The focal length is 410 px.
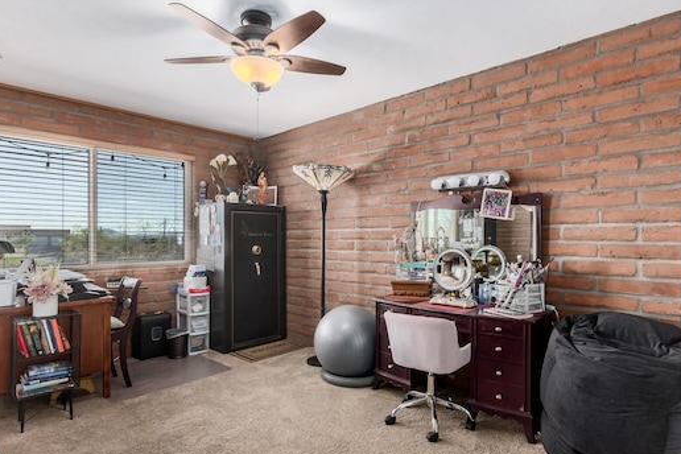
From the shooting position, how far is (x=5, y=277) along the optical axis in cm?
293

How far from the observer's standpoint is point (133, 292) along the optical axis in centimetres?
349

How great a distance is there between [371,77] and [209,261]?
8.65 feet

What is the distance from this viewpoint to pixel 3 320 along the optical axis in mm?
2865

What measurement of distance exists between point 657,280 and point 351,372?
2.22 meters

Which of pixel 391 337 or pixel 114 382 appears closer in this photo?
pixel 391 337

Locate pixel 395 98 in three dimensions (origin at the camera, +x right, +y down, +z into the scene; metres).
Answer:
(0.51, -1.19, 3.84)

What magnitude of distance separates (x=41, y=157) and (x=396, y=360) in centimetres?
368

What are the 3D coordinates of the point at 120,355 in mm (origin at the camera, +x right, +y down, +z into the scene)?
(-1843, 1084, 3492)

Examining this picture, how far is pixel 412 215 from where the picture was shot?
11.9 feet

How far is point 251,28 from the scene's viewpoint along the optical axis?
235cm

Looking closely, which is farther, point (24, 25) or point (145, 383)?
point (145, 383)

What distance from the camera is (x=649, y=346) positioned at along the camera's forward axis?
213 cm

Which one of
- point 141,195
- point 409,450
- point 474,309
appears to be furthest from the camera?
point 141,195

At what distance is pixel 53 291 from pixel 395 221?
270 centimetres

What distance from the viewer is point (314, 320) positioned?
4.59 m

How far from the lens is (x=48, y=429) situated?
2.65 metres

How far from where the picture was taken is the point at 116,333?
11.5ft

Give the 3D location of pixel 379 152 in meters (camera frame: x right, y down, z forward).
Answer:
(0.38, -0.72, 3.97)

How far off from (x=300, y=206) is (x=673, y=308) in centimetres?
353

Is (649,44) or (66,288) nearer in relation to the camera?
(649,44)

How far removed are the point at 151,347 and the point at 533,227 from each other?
12.3 ft

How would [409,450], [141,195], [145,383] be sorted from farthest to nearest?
[141,195] > [145,383] > [409,450]
